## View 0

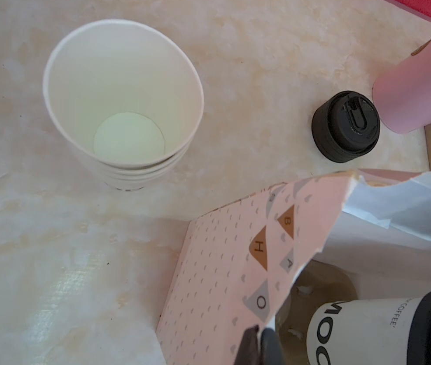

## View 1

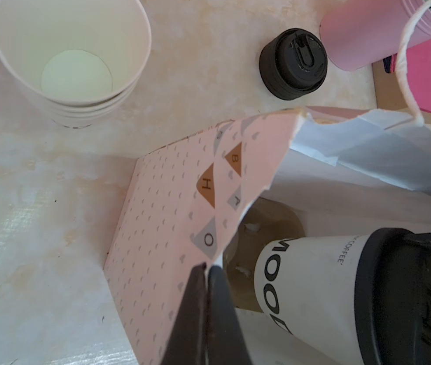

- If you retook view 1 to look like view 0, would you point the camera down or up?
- up
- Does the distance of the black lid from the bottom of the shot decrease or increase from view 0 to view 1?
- increase
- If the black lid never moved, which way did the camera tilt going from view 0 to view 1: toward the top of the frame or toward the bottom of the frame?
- toward the bottom of the frame
